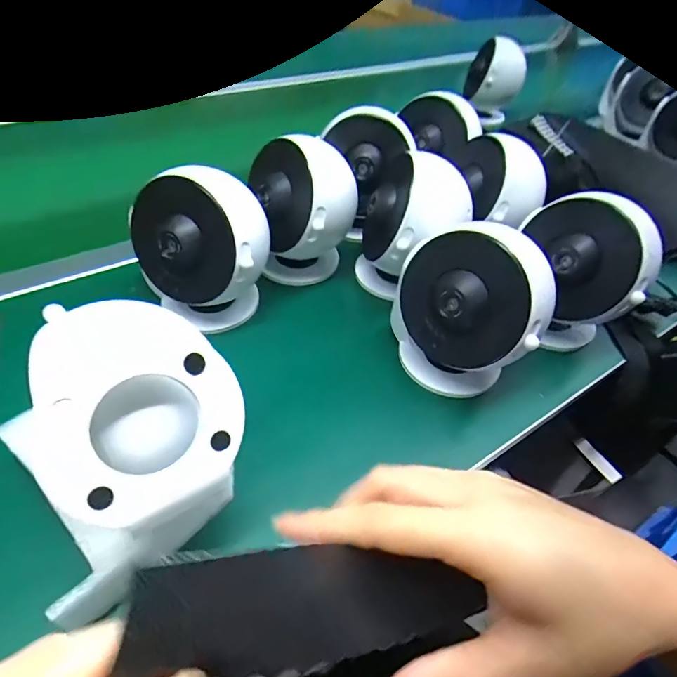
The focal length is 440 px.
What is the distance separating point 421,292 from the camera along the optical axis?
0.333 meters

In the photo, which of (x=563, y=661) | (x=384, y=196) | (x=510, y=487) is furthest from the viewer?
(x=384, y=196)

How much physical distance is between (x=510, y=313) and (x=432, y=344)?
6.2cm

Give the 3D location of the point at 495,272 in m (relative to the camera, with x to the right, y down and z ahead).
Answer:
(0.104, -0.044, 0.291)

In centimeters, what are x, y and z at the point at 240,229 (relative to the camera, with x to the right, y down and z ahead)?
(-7.3, -8.1, 32.8)

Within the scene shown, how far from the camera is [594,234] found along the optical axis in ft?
1.118

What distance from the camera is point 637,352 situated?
40.4cm

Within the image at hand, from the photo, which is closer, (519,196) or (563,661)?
(563,661)

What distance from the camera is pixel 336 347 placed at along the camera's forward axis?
416 millimetres

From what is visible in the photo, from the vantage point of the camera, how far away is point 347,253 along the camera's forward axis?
0.466 metres

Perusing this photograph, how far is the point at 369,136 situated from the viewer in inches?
17.48

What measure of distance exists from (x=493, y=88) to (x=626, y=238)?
520 millimetres

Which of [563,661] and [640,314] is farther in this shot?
[640,314]

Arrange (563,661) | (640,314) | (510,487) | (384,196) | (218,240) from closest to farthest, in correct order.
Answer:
(563,661) < (510,487) < (218,240) < (384,196) < (640,314)

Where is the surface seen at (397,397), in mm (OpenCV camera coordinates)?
(52, 52, 386)

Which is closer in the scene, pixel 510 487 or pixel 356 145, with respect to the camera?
pixel 510 487

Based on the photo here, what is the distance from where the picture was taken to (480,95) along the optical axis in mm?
736

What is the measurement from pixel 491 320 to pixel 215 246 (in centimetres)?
20.8

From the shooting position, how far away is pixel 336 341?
0.417 meters

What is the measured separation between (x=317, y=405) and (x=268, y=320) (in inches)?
3.83

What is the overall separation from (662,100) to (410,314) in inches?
23.73

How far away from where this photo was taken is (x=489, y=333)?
302mm

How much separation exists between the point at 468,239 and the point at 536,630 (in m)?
0.230
